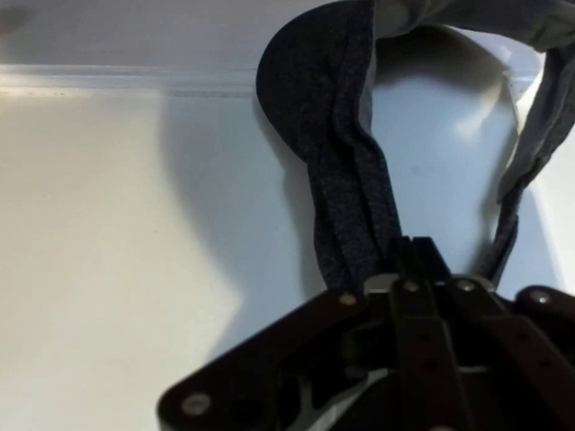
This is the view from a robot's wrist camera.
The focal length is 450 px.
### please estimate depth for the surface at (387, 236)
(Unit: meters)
Roughly 0.17 meters

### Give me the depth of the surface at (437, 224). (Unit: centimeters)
Roughly 24 centimeters

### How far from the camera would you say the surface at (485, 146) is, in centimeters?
Roughly 27 centimeters

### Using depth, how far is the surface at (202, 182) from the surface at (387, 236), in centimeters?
Roughly 15 centimeters

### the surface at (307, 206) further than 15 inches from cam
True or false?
False

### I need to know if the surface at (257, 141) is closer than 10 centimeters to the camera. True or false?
False

